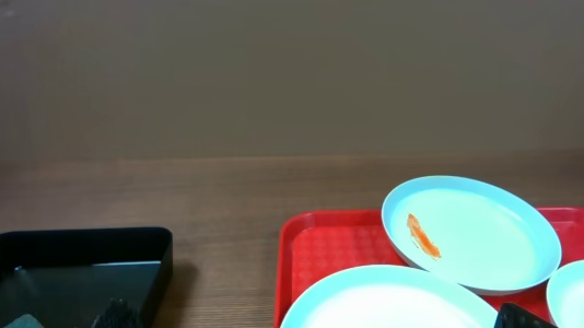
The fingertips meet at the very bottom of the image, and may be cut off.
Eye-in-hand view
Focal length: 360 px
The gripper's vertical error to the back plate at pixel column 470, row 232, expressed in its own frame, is 14.5cm down.
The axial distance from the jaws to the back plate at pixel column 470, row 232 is 28.2cm.
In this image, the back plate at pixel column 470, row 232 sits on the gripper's right.
